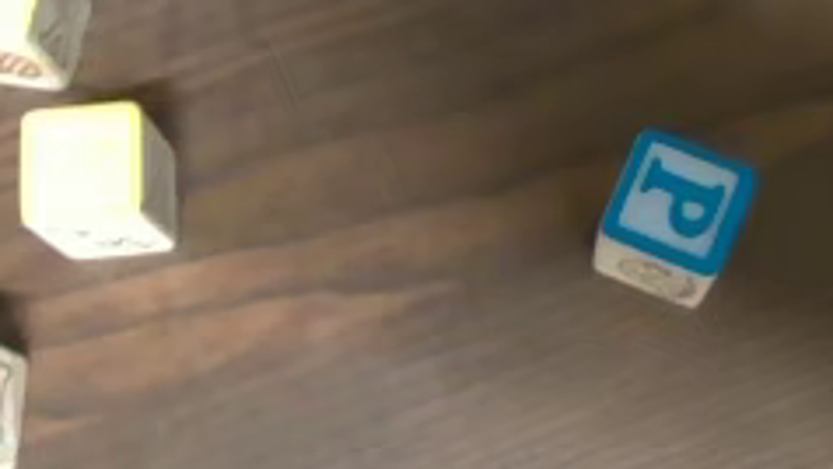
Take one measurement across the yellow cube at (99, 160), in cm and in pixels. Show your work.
Real size ≈ 3.8 cm
Endpoints: (99, 106), (99, 257)
Size in the image = 257 - 106 = 151 px
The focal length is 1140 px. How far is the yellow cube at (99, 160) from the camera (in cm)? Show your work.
Distance = focal length · real size / size in the image = 1140 · 3.8 / 151 = 28.7 cm
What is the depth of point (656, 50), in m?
0.310
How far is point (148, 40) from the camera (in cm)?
31.6
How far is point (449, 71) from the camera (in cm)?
31.1
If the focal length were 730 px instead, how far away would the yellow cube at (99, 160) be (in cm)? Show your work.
Distance = focal length · real size / size in the image = 730 · 3.8 / 151 = 18.4 cm
